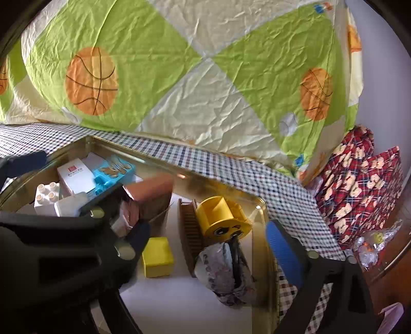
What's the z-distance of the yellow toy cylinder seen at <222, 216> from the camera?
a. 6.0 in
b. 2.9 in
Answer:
a
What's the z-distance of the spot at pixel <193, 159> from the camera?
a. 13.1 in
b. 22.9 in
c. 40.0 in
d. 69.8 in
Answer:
a
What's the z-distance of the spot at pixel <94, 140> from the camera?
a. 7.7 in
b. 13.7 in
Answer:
a
